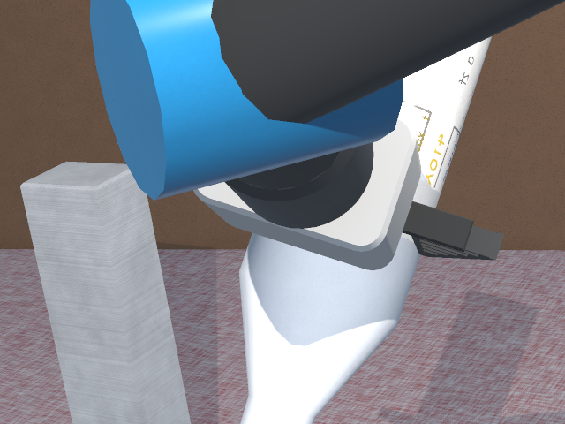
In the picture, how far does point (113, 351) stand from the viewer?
2.147 metres

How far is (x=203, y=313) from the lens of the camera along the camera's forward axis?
3.446 m

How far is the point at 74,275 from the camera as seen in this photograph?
213.4 cm

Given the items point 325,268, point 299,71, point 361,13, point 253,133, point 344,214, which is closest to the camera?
point 361,13

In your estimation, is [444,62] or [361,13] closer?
[361,13]

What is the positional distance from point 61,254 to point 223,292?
1.434 m

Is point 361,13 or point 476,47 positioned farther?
point 476,47

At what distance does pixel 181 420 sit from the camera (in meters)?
2.244

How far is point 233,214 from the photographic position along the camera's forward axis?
511mm

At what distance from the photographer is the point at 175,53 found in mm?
331

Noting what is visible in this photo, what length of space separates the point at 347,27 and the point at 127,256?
1832 mm

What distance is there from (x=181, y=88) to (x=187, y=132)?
0.011 meters

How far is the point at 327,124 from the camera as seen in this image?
35.2cm

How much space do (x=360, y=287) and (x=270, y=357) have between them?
0.051 m

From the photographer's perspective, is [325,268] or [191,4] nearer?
[191,4]

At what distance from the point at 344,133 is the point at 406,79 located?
11.01 inches

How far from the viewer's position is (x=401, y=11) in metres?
0.290

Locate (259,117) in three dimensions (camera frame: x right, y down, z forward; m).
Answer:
(-0.005, -0.022, 0.342)

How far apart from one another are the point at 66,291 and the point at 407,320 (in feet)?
4.036

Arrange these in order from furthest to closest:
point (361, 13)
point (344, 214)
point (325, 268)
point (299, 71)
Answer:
point (325, 268)
point (344, 214)
point (299, 71)
point (361, 13)

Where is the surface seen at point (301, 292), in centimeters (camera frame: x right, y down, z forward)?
(0.8, 3.5, 62.5)

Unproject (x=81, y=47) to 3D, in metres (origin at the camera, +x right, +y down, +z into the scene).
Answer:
(-0.525, -0.430, 3.791)

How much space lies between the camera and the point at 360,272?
627 mm
